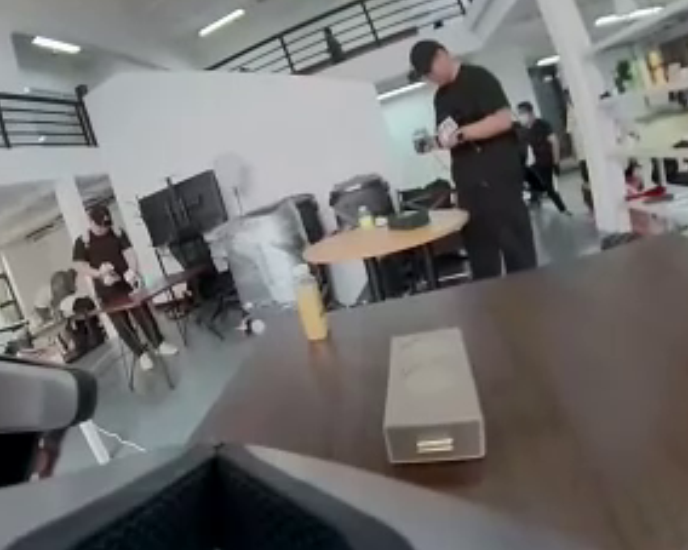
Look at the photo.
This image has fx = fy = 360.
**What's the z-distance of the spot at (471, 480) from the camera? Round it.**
Seen from the camera, the spot at (471, 480) lies at a depth of 0.4 m.

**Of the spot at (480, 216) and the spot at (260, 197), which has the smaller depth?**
Of the spot at (260, 197) and the spot at (480, 216), the one nearer the lens is the spot at (480, 216).

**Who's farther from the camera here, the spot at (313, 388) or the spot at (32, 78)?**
Checking the spot at (313, 388) against the spot at (32, 78), the farther from the camera turns out to be the spot at (32, 78).

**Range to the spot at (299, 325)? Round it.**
Relative to the camera, the spot at (299, 325) sits at a depth of 1.0 m.

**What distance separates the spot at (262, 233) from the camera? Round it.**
The camera sees the spot at (262, 233) at a depth of 3.1 m.

